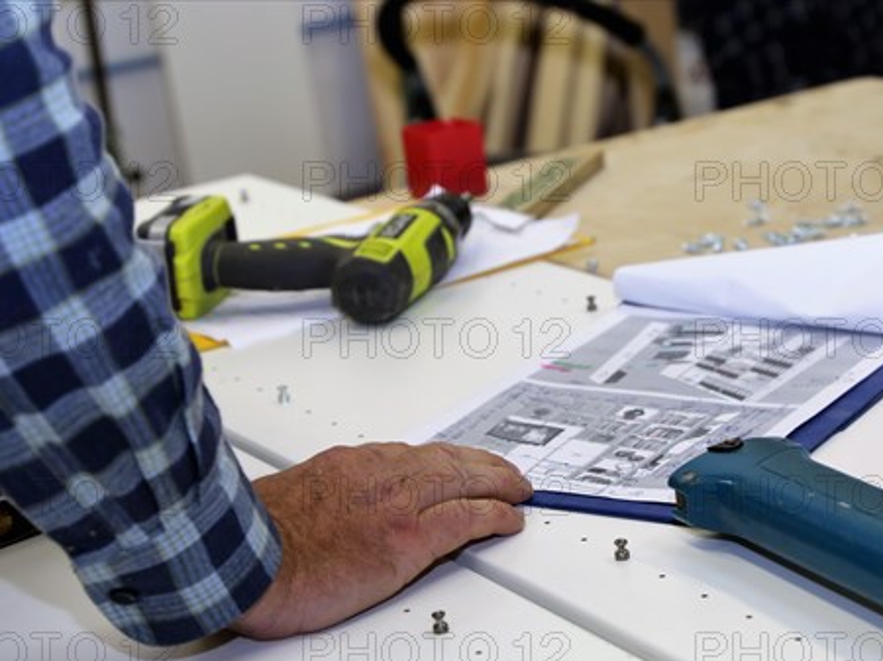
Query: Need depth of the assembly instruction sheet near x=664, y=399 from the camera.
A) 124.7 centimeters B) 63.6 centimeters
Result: A
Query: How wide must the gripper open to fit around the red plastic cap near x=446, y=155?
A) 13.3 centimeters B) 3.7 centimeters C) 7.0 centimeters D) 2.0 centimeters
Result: C
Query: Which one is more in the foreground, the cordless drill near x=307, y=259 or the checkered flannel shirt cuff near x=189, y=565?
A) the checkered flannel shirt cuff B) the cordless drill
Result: A
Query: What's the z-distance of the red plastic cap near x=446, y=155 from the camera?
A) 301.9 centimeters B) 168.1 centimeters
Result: B
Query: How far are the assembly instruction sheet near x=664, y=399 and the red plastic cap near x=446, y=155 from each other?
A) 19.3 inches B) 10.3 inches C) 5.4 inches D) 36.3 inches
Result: A
